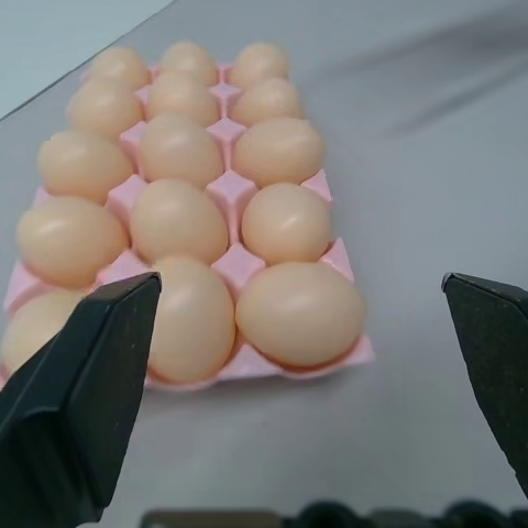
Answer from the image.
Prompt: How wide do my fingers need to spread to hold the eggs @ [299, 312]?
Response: 4.8 centimeters

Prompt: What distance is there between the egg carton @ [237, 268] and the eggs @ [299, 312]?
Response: 3.6 centimeters

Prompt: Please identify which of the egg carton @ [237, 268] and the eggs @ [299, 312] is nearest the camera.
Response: the eggs

